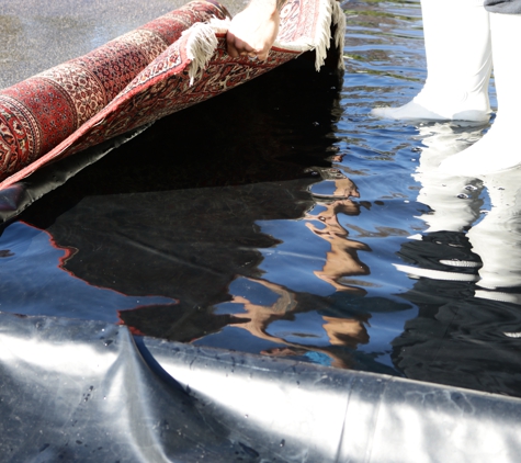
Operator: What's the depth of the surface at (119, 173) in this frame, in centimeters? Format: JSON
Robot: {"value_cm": 168.4}
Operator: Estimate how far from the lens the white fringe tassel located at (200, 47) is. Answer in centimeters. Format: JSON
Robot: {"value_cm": 149.3}
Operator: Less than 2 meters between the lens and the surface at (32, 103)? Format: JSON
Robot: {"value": true}
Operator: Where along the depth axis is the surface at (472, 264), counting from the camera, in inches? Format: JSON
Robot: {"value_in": 54.7}
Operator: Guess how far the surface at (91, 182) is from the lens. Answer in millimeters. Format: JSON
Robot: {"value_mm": 1639}
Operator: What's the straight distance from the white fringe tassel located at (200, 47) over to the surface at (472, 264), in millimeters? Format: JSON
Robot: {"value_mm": 542}
